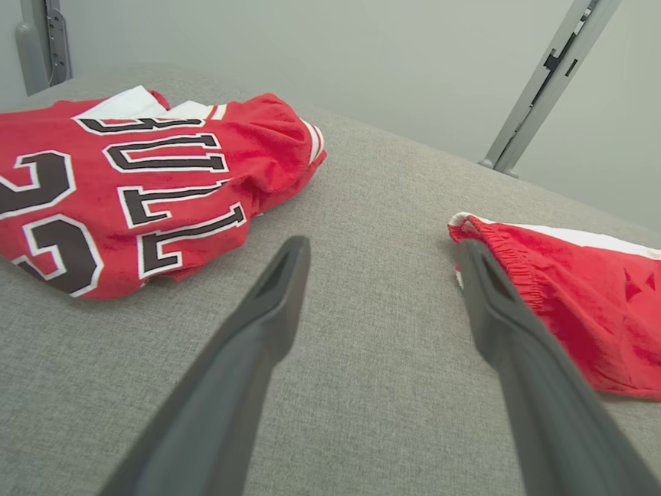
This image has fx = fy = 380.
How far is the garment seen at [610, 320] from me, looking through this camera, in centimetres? About 22.0 cm from the camera.
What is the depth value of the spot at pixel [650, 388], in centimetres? The spot at pixel [650, 388] sits about 23.4 cm away.
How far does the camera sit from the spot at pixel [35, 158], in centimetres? The spot at pixel [35, 158] sits about 20.3 cm away.
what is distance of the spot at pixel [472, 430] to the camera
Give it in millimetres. 207 mm or so.
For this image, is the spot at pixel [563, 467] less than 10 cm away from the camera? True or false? True
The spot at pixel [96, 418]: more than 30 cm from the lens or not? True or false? False
